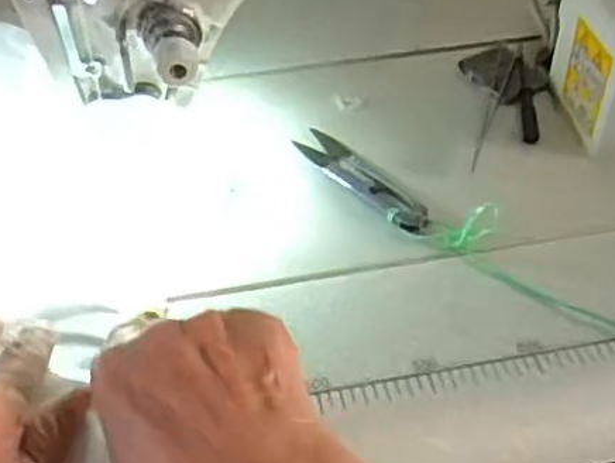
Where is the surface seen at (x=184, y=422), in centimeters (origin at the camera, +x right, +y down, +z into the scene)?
(-4.3, 6.6, 29.2)

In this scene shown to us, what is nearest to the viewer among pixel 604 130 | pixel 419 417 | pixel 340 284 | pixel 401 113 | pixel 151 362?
pixel 151 362

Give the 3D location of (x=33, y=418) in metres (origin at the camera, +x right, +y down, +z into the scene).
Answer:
(-0.107, 0.073, 0.331)

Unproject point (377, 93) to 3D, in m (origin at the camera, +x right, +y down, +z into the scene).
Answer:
(0.042, -0.083, 0.512)

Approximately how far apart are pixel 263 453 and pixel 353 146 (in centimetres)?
23.6

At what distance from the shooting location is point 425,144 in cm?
47.9

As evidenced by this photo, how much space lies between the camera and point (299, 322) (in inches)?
15.11

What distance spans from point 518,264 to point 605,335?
0.178ft

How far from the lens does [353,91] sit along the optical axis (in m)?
0.512

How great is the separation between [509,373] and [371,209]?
11.7 centimetres

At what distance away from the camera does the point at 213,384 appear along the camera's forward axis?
0.987 ft

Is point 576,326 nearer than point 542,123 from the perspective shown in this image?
Yes

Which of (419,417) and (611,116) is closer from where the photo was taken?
(419,417)

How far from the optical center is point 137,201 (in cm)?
42.8

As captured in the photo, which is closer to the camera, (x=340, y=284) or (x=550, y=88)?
(x=340, y=284)

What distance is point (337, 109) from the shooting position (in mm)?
500

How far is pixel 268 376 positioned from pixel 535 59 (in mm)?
313

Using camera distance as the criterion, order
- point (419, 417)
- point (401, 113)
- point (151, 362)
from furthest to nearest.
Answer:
point (401, 113)
point (419, 417)
point (151, 362)

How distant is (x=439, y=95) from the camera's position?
0.508 meters

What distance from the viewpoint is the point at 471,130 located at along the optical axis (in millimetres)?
483

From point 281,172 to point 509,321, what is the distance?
147 millimetres

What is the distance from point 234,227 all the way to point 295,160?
56mm

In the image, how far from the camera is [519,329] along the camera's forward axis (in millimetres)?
385
